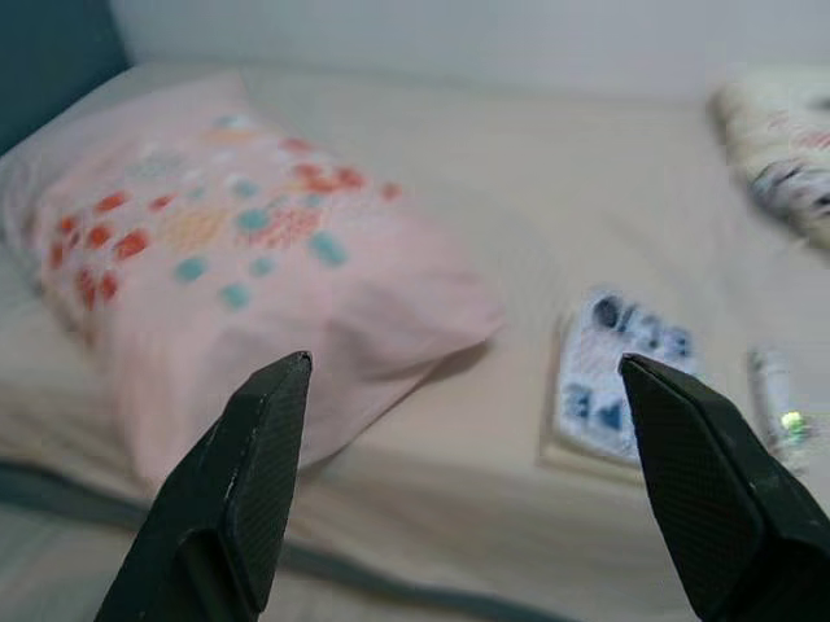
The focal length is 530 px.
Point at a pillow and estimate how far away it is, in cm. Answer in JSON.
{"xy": [209, 246], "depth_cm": 46.0}
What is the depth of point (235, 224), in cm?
47.6
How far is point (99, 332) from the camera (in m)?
0.461
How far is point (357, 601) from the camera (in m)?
0.801
